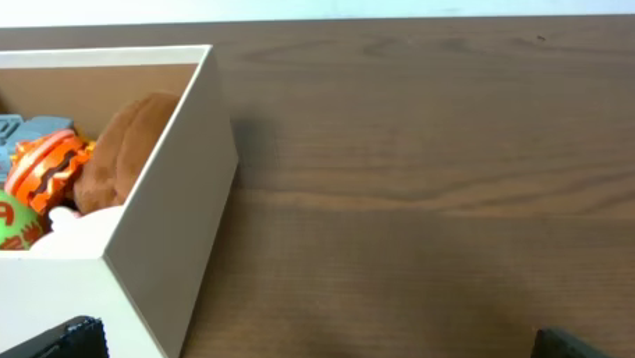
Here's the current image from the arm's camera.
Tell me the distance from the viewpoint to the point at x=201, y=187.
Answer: The distance from the camera to the point at x=201, y=187 comes out to 29.2 cm.
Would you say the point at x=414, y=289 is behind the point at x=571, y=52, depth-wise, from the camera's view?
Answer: No.
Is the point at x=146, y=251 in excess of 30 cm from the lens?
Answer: No.
